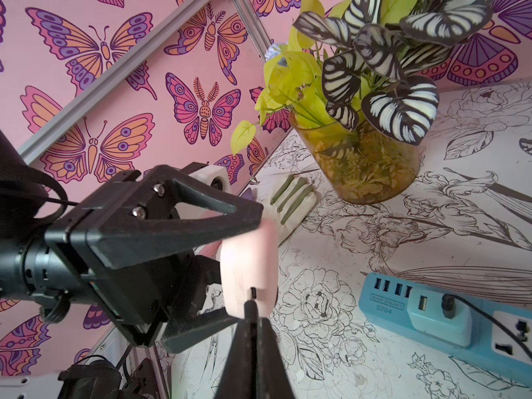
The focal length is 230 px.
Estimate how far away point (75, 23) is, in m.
0.475
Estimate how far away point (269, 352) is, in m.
0.075
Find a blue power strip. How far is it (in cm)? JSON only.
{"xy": [387, 291], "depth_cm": 26.3}
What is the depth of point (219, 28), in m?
0.622
